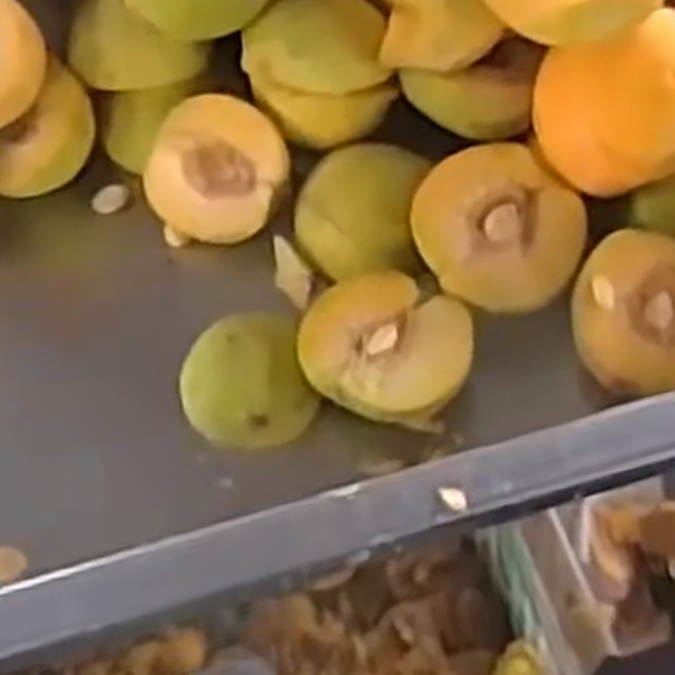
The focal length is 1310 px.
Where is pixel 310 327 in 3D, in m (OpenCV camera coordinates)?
(-0.010, -0.004, 0.487)

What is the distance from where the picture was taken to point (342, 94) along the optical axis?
518 mm

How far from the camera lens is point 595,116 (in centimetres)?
47.6

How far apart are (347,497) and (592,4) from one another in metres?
0.190

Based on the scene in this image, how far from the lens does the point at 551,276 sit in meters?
0.490

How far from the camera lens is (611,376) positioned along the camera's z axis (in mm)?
463

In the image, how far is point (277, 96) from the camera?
529mm

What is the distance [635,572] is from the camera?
752 millimetres

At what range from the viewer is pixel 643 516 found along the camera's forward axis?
74.6cm

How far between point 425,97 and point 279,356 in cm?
12.6

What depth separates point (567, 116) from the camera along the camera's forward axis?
485 mm

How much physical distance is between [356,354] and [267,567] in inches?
3.46

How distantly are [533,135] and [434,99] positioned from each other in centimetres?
4.3

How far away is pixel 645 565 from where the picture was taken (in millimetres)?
753

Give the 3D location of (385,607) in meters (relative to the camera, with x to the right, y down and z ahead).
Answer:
(0.028, 0.157, 0.783)

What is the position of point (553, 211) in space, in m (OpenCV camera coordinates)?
(0.083, -0.048, 0.500)

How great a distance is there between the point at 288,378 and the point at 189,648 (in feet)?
1.344

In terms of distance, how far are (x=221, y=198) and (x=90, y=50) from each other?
0.083 metres
